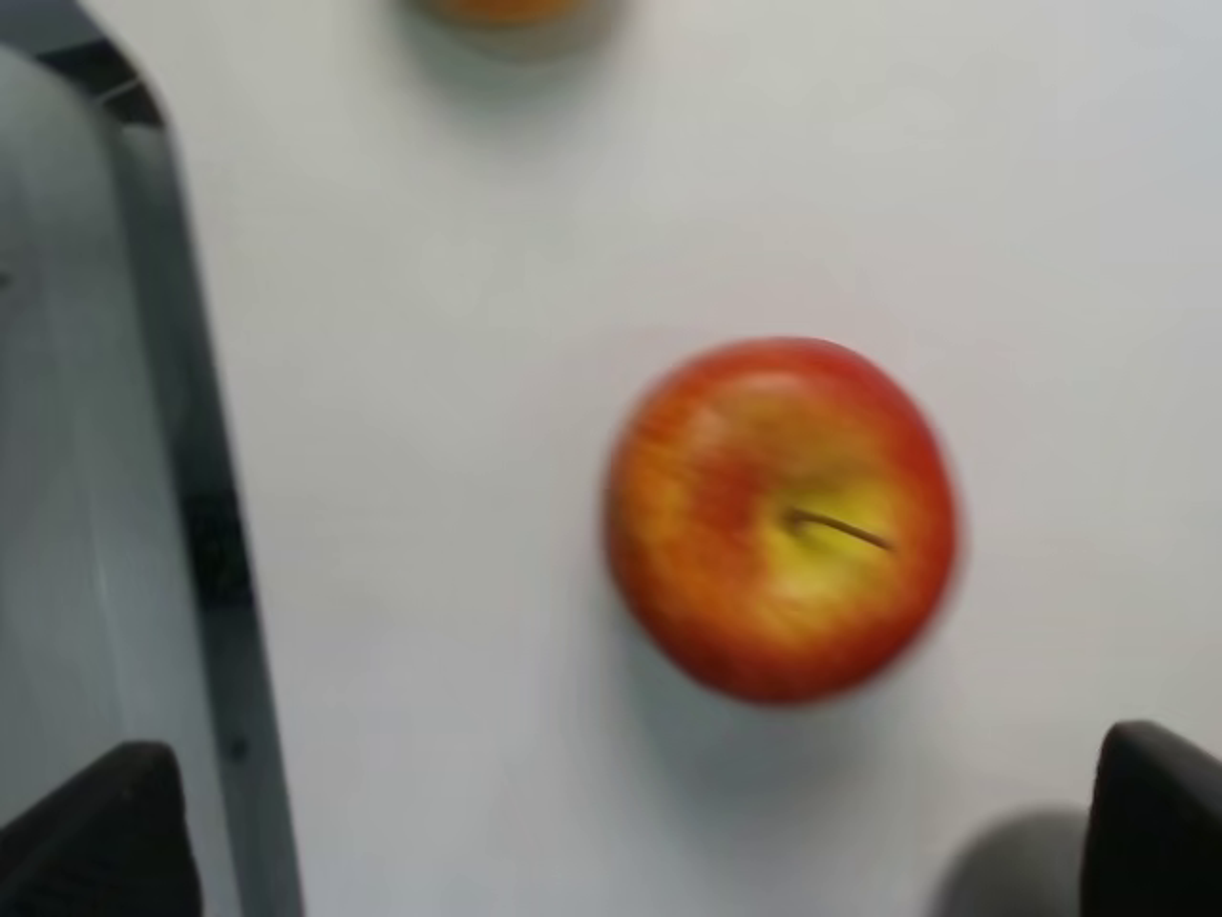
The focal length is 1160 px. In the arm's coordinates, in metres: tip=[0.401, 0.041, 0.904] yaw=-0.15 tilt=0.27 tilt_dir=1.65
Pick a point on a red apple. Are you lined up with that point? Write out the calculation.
Red apple: pixel (783, 518)
Where the gripper would land: (643, 534)
Error right in the picture ≈ 0.028 m
Error up in the picture ≈ 0.005 m
Picture right, in the arm's axes = (cos(yaw), sin(yaw)) = (cos(-0.15), sin(-0.15)) = (0.989, -0.149)
Picture up, in the arm's axes = (-sin(yaw), cos(yaw)) = (0.149, 0.989)
Move = error right × picture right + error up × picture up = 0.028 × (0.989, -0.149) + 0.005 × (0.149, 0.989) = (0.028, 0.001) m
Goal = tip + move = (0.401, 0.041) + (0.028, 0.001) = (0.429, 0.042) m
Distance to move = √(0.028² + 0.001²) = 0.028 m
Lined up (within 0.02 m)? 0.028 ≥ 0.02, so no
